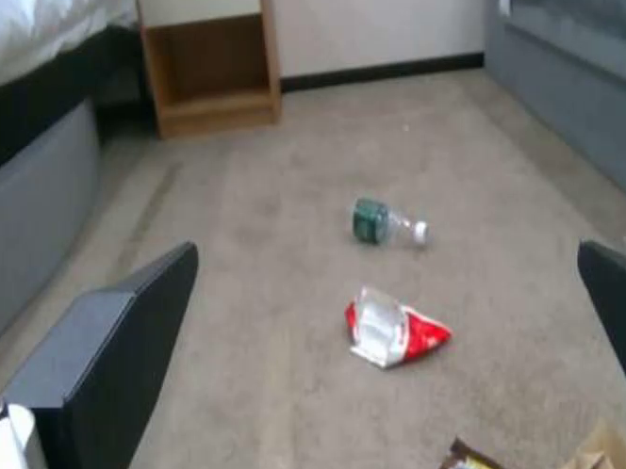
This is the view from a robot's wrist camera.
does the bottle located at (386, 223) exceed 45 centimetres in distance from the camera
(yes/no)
yes
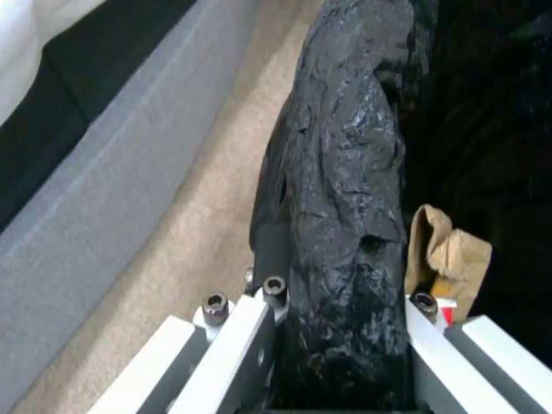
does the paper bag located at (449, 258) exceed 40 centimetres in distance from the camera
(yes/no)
no
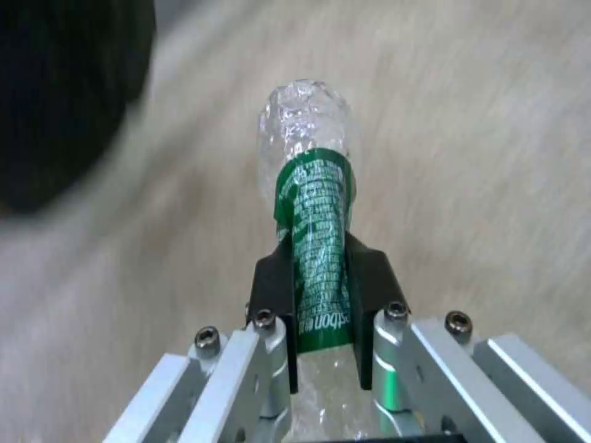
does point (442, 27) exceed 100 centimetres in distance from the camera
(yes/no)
no
